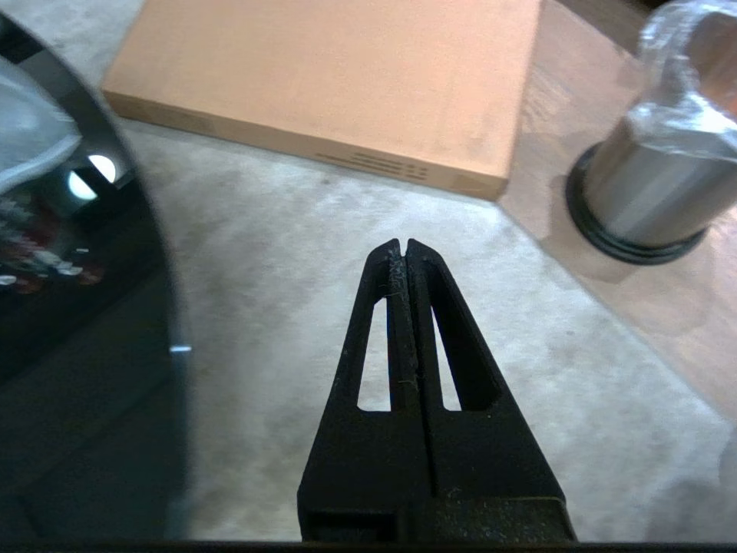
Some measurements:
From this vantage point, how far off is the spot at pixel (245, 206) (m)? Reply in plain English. The estimated depth of the spot at pixel (245, 206) from the camera is 0.860 m.
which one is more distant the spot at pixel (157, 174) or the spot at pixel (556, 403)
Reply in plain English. Comparing how far the spot at pixel (157, 174) and the spot at pixel (556, 403) are from the camera, the farther is the spot at pixel (157, 174).
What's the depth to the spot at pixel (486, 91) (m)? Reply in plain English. Relative to the camera, the spot at pixel (486, 91) sits at a depth of 0.858 m.
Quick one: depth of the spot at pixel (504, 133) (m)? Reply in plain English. The camera is separated from the spot at pixel (504, 133) by 0.825 m.
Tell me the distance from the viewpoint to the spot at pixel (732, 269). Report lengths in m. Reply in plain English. The spot at pixel (732, 269) sits 0.813 m from the camera.
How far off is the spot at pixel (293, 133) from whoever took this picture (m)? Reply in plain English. The depth of the spot at pixel (293, 133) is 0.823 m.
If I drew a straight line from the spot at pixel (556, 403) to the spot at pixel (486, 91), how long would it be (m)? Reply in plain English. As the crow flies, the spot at pixel (556, 403) to the spot at pixel (486, 91) is 0.520 m.
